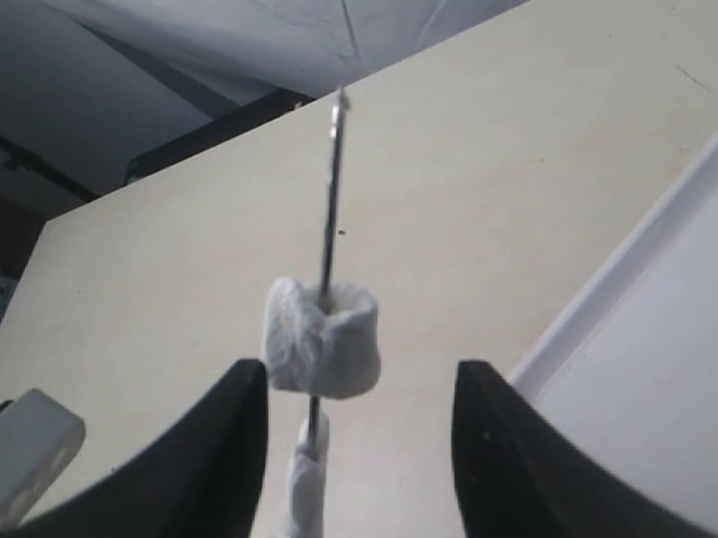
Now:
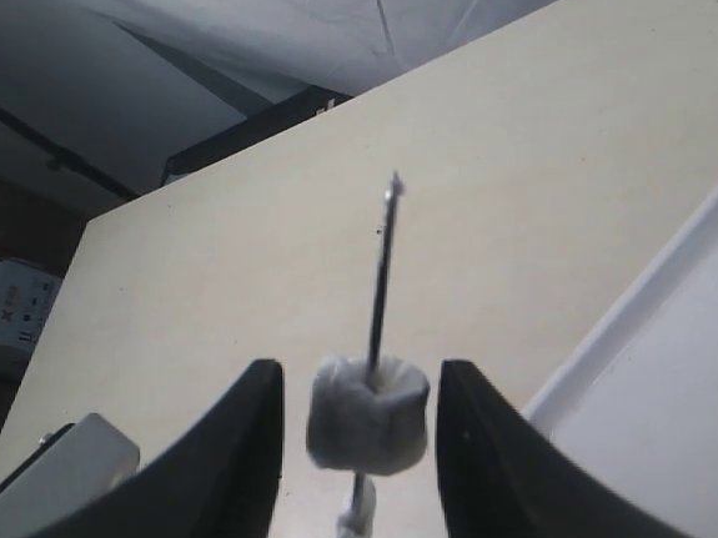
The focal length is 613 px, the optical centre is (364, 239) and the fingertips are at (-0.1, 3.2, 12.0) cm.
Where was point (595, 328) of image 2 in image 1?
[552, 325]
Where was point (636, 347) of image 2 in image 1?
[590, 345]
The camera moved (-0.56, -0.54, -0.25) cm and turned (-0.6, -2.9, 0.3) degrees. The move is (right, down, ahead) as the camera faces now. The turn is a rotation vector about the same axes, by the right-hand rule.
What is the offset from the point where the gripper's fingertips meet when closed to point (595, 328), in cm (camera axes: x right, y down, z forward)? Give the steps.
Same point in image 1: (552, 325)
Lens distortion: small
Without the rotation = (552, 325) rotated by (0.6, 2.9, -0.3) degrees = (587, 319)
Shift in y = 319 - 328 = -9 px, too small to triangulate
Depth ~ 34.7 cm
Right of the camera ~ 12.9 cm
Down from the camera ~ 5.0 cm
Offset = (right, down, depth) - fingertips = (12.9, 5.0, 34.7) - (-0.1, 3.2, 12.0) = (13.0, 1.8, 22.7) cm
Between the fingers? no
